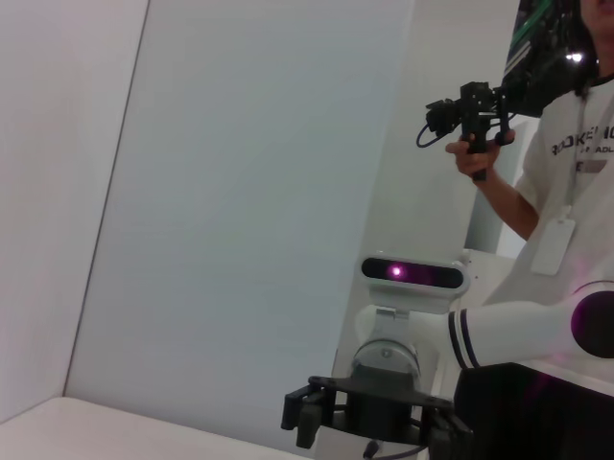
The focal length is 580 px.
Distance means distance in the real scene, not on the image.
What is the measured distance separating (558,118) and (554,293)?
361mm

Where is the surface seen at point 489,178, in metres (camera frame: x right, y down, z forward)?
(0.359, -0.103, 1.117)

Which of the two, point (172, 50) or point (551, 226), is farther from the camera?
point (551, 226)

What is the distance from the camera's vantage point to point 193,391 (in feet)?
2.838

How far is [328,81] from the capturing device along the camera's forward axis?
88.1 cm

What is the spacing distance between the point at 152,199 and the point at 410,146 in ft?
4.167

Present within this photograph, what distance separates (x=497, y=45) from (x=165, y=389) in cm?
165.7

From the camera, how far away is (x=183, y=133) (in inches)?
34.55

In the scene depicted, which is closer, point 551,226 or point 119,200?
point 119,200

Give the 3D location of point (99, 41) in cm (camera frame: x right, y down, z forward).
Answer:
(-26.2, -25.0, 76.9)

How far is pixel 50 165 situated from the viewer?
714mm

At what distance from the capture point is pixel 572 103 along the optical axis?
3.656ft

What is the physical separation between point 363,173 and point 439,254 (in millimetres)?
1129

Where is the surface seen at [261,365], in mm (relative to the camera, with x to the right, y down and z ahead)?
(-58, 197, 865)

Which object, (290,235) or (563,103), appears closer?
(290,235)

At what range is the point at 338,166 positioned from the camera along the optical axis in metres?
0.877

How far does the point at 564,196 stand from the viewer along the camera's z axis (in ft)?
3.539

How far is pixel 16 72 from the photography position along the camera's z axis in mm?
616

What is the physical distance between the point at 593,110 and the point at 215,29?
2.256ft

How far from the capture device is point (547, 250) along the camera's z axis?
1.063 metres

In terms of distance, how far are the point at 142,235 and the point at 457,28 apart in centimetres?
152.9
